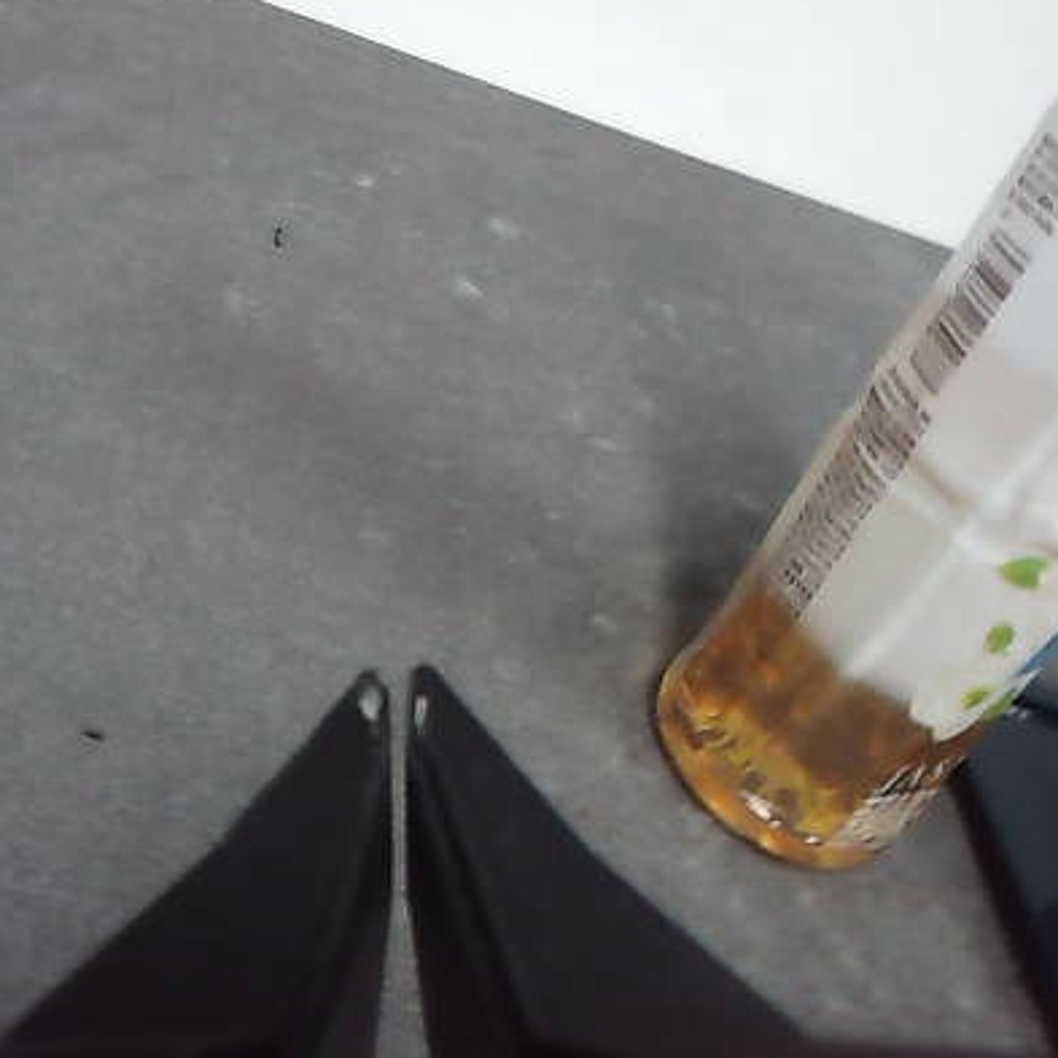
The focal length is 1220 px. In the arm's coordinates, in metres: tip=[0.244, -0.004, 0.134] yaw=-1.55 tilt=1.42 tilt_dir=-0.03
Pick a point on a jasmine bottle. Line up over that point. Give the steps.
Jasmine bottle: pixel (962, 491)
Where the gripper would land: below the picture
Offset right in the picture ≈ 0.115 m
Offset up in the picture ≈ 0.105 m
Picture right, in the arm's axes = (cos(yaw), sin(yaw)) = (cos(-1.55), sin(-1.55)) = (0.021, -1.000)
Picture up, in the arm's axes = (-sin(yaw), cos(yaw)) = (1.000, 0.021)
Move = offset right · picture right + offset up · picture up = 0.115 · (0.021, -1.000) + 0.105 · (1.000, 0.021) = (0.107, -0.113) m
Target = tip + move = (0.244, -0.004) + (0.107, -0.113) = (0.351, -0.117) m
Distance to move = √(0.107² + (-0.113)²) = 0.156 m
Lined up before moving (within 0.02 m)? 0.156 ≥ 0.02, so no
